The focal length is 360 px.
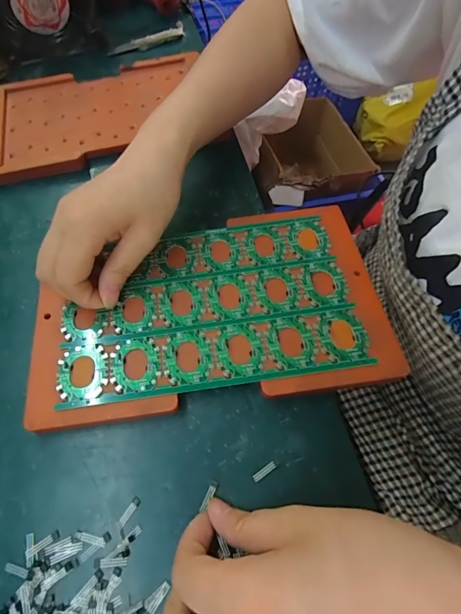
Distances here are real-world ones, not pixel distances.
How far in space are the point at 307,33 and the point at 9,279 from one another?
311 mm

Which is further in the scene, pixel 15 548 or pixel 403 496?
pixel 403 496

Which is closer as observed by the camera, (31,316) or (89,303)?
(89,303)

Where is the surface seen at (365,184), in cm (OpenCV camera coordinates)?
(34.3, -32.2, 93.3)

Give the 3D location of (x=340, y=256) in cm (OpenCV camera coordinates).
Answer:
(8.0, -3.9, 27.6)

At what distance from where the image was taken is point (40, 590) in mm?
199

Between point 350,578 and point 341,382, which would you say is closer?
point 350,578

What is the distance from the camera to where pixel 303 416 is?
9.59 inches

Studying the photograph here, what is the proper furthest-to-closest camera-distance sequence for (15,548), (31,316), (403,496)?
1. (403,496)
2. (31,316)
3. (15,548)

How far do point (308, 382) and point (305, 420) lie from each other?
25 mm

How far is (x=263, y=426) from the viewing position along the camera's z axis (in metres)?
0.240

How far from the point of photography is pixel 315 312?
10.13 inches

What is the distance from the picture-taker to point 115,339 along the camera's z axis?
0.798 ft

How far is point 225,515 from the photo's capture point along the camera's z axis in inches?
8.22

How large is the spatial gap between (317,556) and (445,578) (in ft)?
0.152

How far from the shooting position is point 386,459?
1.029ft

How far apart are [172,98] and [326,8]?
0.440 feet

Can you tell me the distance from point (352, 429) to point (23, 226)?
33.1 cm

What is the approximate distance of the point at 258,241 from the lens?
0.281 meters

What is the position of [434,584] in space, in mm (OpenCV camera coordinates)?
(74, 101, 155)

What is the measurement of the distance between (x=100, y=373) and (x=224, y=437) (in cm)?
8.8

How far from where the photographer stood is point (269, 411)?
24.4 cm

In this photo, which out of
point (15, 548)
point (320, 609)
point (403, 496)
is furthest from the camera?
point (403, 496)
